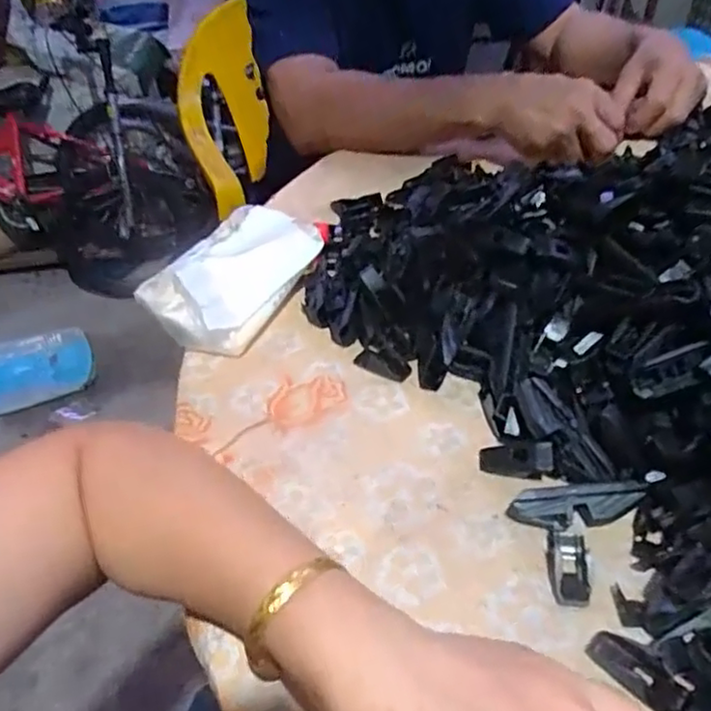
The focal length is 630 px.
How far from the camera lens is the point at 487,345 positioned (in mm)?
427

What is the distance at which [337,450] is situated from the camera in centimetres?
39.0

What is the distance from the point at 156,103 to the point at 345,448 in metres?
1.743

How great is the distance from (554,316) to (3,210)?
1638 mm

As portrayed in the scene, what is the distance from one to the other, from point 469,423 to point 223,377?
0.573 ft

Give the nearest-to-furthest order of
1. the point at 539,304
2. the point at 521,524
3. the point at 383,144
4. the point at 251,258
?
1. the point at 521,524
2. the point at 539,304
3. the point at 251,258
4. the point at 383,144

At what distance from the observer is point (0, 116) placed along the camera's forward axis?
1.588 meters

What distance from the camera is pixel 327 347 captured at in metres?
0.464

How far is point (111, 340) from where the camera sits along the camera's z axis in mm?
1617

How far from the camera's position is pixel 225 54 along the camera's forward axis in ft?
4.257

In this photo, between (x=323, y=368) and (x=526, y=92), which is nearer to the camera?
(x=323, y=368)

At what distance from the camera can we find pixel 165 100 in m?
1.854

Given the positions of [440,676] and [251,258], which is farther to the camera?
[251,258]

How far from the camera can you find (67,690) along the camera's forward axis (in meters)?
0.974

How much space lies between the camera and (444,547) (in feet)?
1.134

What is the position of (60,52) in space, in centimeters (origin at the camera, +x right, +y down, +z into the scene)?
(-73.4, -74.9, 153.9)

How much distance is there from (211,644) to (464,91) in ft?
2.018

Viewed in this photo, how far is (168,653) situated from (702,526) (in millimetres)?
953

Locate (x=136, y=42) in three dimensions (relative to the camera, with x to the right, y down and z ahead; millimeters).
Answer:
(-608, -862, 1729)

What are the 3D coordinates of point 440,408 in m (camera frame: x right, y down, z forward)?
(0.055, 0.036, 0.420)

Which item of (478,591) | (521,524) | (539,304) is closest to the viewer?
(478,591)

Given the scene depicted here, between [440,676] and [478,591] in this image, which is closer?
[440,676]

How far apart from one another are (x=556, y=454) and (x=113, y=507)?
9.56 inches
